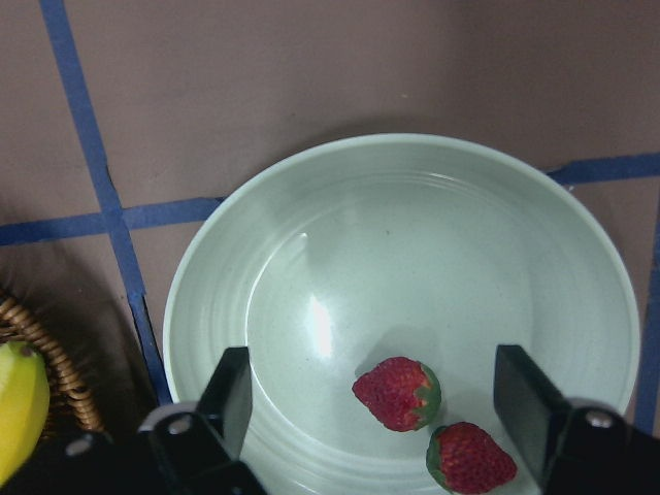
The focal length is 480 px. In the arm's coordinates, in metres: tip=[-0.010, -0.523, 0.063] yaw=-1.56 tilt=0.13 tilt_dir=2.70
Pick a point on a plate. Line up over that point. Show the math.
Plate: pixel (413, 237)
Going straight down, the gripper lands at: (374, 291)
Gap right in the picture ≈ 0.016 m
Gap up in the picture ≈ 0.025 m
Picture right, in the arm's axes = (cos(yaw), sin(yaw)) = (cos(-1.56), sin(-1.56)) = (0.011, -1.000)
Picture up, in the arm's axes = (-sin(yaw), cos(yaw)) = (1.000, 0.011)
Move = gap right * picture right + gap up * picture up = 0.016 * (0.011, -1.000) + 0.025 * (1.000, 0.011) = (0.025, -0.016) m
Goal = tip + move = (-0.010, -0.523) + (0.025, -0.016) = (0.015, -0.539) m
Length of the move = sqrt(0.025^2 + (-0.016)^2) = 0.030 m
Lined up already (within 0.02 m)? 0.030 >= 0.02, so no
